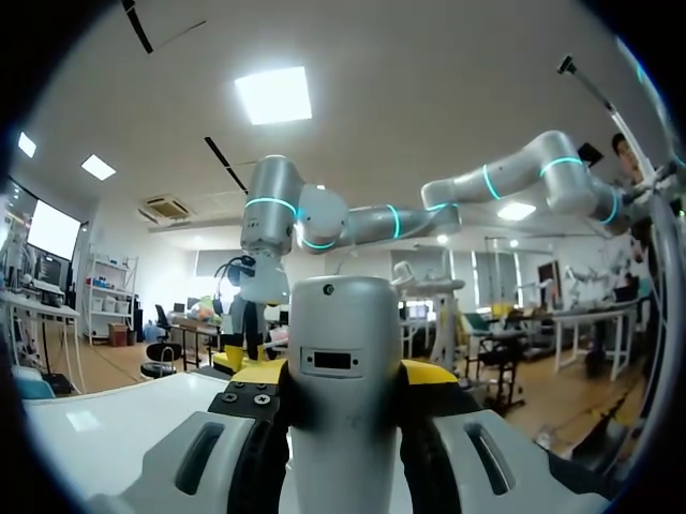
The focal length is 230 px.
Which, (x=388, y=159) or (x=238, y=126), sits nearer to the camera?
(x=238, y=126)

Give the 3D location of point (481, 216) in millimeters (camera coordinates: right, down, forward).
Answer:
(2458, -884, 3610)

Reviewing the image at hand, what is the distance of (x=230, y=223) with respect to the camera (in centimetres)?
380.8

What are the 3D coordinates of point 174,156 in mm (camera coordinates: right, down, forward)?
(-2112, -1310, 1912)

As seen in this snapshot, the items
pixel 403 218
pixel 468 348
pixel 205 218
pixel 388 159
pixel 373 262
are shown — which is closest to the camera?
pixel 403 218

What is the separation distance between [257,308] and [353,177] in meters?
2.708

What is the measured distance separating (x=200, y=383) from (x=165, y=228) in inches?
197.38

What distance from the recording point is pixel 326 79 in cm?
136.2

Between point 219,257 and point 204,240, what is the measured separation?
1.879ft

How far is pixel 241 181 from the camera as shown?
107.00 inches

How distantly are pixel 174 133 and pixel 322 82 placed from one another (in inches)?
64.85

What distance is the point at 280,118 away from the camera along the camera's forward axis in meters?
1.687

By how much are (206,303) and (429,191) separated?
213.4 cm

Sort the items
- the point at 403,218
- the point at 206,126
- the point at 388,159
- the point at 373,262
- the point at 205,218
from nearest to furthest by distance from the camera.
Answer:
the point at 403,218 < the point at 206,126 < the point at 388,159 < the point at 205,218 < the point at 373,262

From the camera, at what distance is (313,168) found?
2585 mm

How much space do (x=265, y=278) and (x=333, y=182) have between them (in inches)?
110.45

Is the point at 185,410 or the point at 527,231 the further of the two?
the point at 527,231

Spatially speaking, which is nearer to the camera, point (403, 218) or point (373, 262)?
point (403, 218)

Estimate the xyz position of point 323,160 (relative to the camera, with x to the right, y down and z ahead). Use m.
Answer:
(-0.294, -1.220, 2.438)

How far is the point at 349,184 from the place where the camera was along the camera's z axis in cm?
297.3

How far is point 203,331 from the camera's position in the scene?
1623mm

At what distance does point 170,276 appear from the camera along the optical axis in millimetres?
4338

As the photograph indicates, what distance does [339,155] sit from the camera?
2373mm
